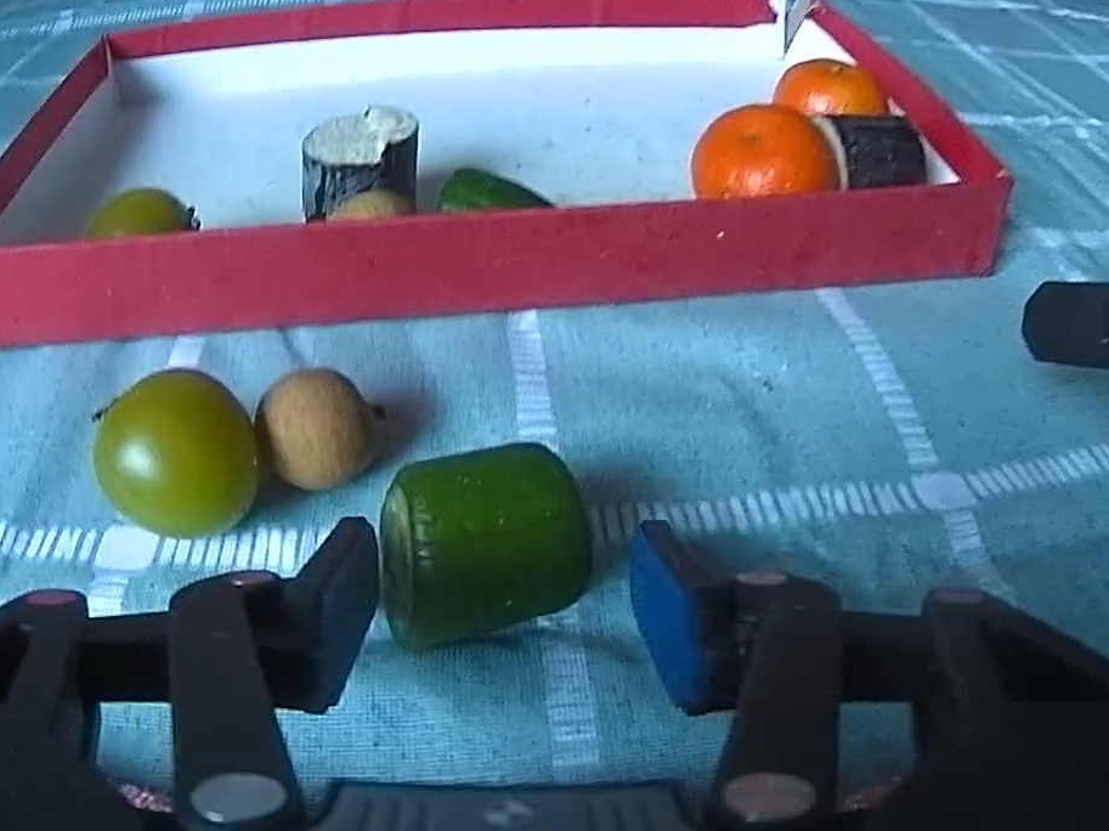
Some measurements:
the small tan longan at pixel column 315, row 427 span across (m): 0.027
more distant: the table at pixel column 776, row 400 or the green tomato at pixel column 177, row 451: table
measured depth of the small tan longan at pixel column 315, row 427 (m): 0.184
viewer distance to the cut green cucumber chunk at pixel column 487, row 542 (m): 0.149
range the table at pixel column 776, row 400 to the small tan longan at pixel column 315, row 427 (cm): 10.9
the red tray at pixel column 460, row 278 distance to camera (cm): 23.4
